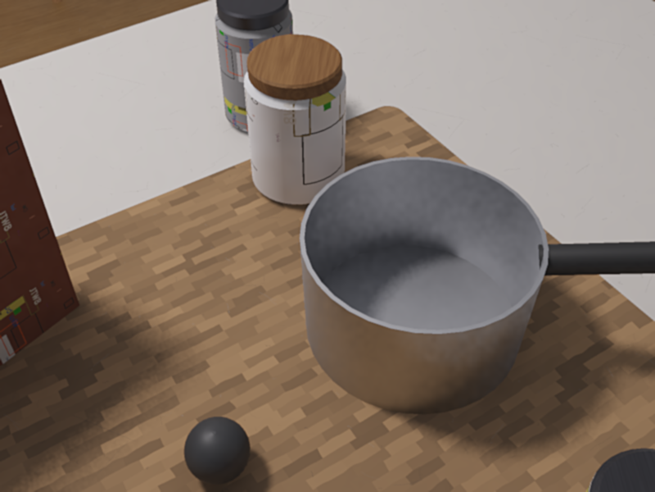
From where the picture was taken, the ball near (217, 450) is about 49 centimeters away.
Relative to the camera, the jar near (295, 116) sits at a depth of 63 centimeters.
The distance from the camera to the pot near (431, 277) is 64 centimeters.
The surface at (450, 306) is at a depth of 62 centimeters.
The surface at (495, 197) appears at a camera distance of 59 centimeters.
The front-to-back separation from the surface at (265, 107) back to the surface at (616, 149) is 13 centimeters.
